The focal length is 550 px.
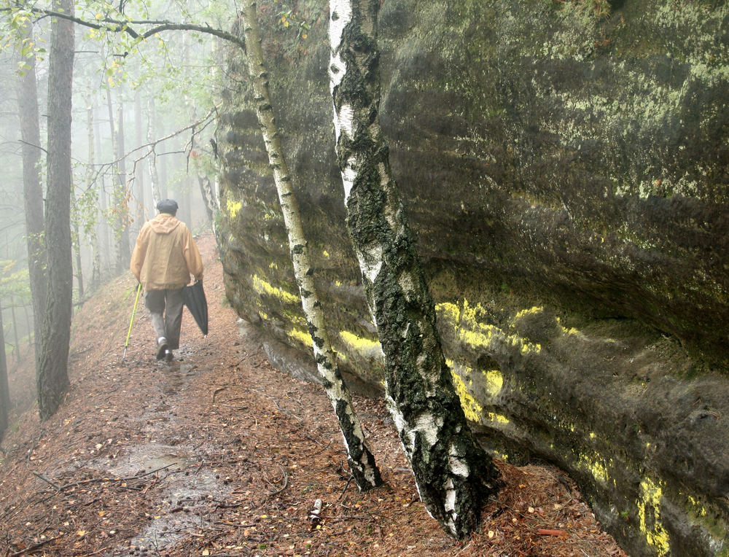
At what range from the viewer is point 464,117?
4.98m

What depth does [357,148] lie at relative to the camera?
4.12 meters

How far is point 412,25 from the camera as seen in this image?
5609mm

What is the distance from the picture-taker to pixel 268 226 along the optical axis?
8.34 m

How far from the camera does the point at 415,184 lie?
567cm

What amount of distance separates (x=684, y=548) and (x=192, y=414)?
6080 mm

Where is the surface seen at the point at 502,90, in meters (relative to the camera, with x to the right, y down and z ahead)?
(1.14, -1.55, 4.58)

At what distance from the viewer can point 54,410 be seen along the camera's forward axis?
10211mm

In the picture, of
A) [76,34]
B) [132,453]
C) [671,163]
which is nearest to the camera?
[671,163]

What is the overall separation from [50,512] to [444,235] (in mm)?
4758

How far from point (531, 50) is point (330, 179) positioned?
3.09 m

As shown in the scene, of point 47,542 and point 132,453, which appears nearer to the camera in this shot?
point 47,542

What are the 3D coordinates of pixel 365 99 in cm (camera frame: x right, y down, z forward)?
(1, -134, 415)

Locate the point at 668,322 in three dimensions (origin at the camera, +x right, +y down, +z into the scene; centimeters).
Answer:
(204, 30, 371)

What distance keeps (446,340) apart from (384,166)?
2.33m

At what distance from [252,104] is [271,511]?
19.4 ft

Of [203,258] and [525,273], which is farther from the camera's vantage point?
[203,258]

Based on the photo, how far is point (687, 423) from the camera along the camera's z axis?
11.0 ft

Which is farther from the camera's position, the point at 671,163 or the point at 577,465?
the point at 577,465

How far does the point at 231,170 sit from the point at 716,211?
7.60 meters

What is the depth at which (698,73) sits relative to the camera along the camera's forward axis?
10.4ft

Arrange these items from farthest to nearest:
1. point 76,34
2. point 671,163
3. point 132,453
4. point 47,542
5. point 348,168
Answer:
point 76,34 → point 132,453 → point 47,542 → point 348,168 → point 671,163

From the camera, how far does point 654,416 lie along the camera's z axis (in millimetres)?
3615
